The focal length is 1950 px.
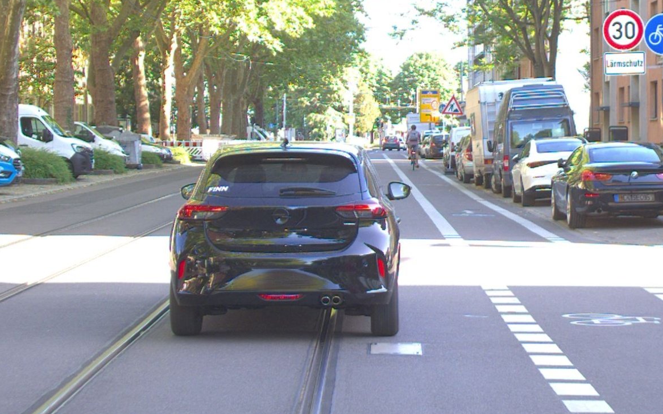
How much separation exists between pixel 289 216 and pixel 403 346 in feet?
4.41

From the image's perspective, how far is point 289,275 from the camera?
13537 mm

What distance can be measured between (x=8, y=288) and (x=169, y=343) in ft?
17.8

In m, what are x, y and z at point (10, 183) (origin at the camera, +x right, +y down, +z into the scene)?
(-7.73, -0.57, 47.21)

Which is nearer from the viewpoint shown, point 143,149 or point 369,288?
point 369,288

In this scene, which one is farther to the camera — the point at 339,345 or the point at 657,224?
the point at 657,224

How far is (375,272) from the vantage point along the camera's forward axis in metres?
13.6

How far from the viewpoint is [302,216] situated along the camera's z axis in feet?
44.8

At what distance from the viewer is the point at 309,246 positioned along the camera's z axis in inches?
535

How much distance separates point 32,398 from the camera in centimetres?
1135

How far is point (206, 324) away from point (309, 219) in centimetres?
114

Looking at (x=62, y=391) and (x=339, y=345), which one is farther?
(x=339, y=345)

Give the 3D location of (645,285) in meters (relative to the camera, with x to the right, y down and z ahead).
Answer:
(3.14, 0.79, 19.49)

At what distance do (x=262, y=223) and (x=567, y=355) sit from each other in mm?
2339

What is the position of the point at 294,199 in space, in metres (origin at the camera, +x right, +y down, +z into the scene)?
(-0.26, -0.05, 13.71)

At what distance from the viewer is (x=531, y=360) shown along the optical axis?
13.4m

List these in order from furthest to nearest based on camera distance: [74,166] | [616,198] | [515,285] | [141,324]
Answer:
[74,166] > [616,198] > [515,285] > [141,324]

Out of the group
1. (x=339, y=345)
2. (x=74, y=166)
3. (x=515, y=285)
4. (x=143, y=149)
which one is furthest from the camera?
(x=143, y=149)

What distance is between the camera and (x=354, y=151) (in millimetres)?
14469

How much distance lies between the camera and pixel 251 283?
13577 mm

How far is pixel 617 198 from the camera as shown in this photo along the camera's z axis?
3003 cm

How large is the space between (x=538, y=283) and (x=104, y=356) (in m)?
7.48

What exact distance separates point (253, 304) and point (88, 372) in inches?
58.3
